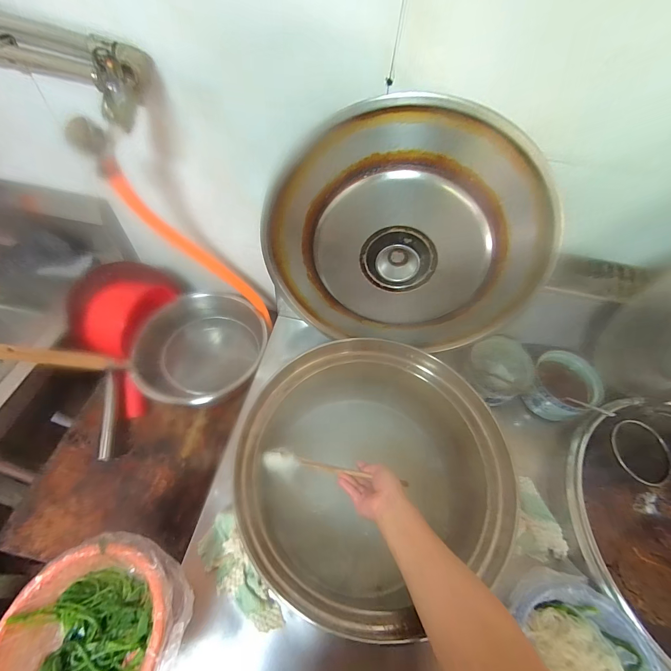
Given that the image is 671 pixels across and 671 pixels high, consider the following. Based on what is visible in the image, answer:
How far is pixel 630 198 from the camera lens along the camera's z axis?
69.1 centimetres

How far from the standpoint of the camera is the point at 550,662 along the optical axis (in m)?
0.446

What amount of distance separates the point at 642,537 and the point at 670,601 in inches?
4.36

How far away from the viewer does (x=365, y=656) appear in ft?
1.602

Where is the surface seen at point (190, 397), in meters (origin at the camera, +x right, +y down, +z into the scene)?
(-0.329, 0.140, 0.764)

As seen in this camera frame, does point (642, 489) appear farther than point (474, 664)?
Yes

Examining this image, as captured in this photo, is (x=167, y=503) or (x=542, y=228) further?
(x=167, y=503)

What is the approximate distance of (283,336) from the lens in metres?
0.754

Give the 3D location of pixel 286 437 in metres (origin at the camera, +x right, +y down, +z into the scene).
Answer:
(-0.114, 0.241, 0.793)

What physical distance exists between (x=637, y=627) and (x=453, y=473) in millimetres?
322

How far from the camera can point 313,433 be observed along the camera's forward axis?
80.5 centimetres

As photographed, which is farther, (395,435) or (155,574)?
(395,435)

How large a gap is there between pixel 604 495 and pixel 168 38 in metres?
1.140

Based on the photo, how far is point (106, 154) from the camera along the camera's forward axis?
511 mm

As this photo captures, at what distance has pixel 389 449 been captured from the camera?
783 mm

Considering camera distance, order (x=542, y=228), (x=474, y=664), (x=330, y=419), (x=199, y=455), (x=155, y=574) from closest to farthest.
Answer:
(x=474, y=664) < (x=155, y=574) < (x=542, y=228) < (x=199, y=455) < (x=330, y=419)

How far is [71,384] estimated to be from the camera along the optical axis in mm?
957

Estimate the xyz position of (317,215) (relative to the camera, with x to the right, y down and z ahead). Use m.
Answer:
(-0.028, -0.193, 0.540)

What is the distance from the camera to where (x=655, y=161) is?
2.125ft

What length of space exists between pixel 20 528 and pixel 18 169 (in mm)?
905

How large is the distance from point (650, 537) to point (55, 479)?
4.016 ft

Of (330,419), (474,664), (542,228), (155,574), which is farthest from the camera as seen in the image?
(330,419)

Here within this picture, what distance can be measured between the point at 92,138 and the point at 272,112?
0.902ft
